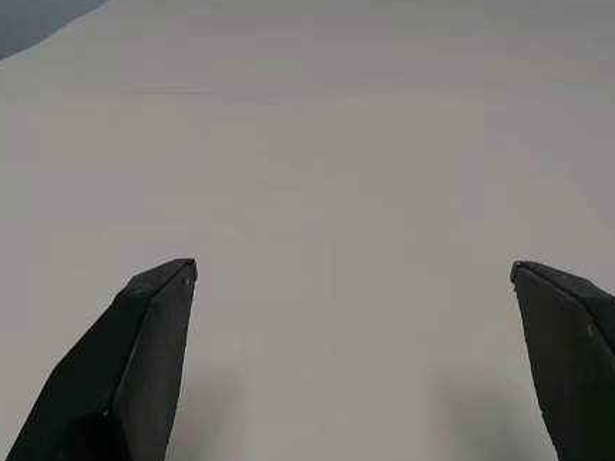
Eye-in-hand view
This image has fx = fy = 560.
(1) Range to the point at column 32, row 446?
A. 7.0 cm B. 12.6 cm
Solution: A
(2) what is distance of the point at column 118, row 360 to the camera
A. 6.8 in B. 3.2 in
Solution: B
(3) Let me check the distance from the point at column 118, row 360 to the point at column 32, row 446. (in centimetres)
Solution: 1.6 cm
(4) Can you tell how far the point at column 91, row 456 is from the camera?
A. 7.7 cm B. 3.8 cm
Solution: A
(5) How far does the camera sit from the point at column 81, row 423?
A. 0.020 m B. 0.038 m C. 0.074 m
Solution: C
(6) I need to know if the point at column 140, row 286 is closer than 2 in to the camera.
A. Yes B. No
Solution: B
